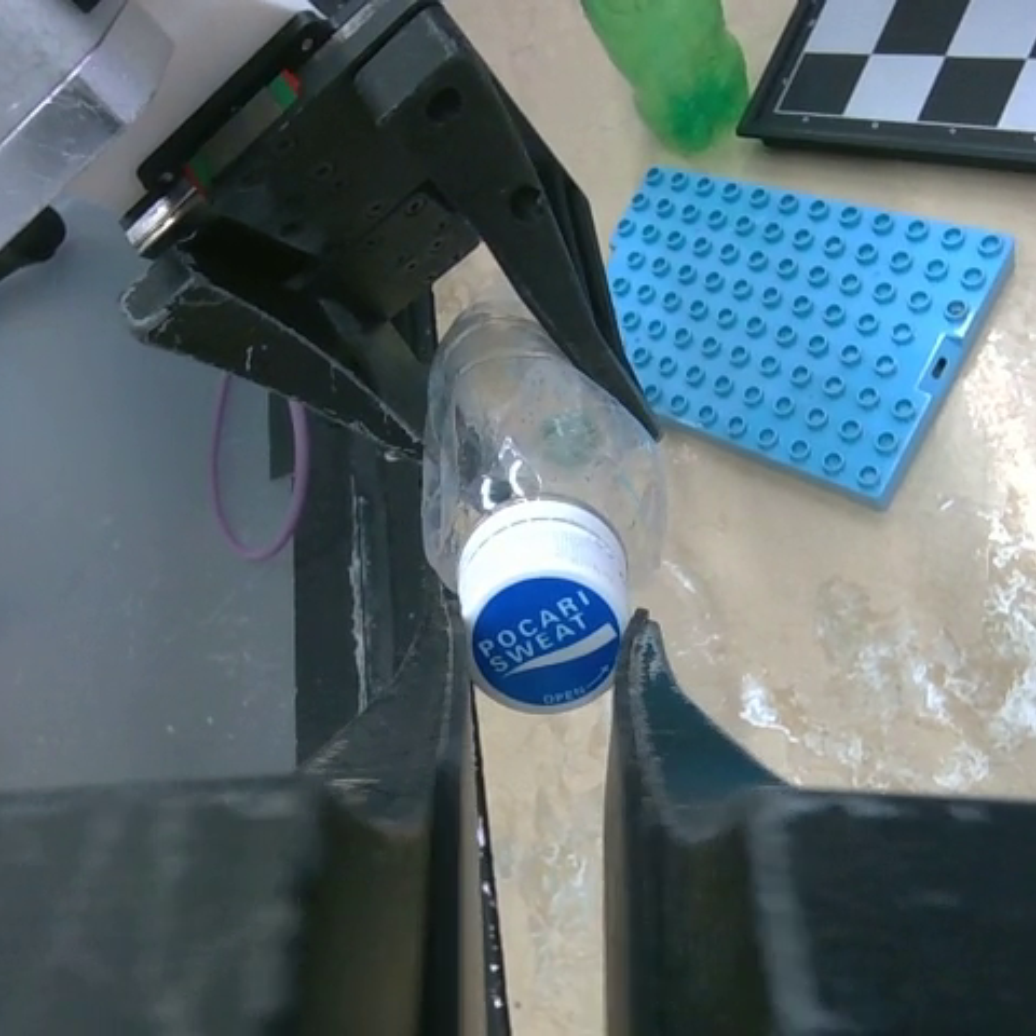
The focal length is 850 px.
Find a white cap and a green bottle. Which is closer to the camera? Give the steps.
White cap: pixel (542, 566), depth ≈ 13.5 cm
Green bottle: pixel (676, 52), depth ≈ 40.4 cm
Comparison: 13.5 < 40.4
Closer: white cap
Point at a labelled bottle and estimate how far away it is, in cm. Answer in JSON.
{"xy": [542, 516], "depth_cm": 14.6}
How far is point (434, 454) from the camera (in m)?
0.194
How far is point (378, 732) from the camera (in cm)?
9.2
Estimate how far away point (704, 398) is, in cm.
39.7
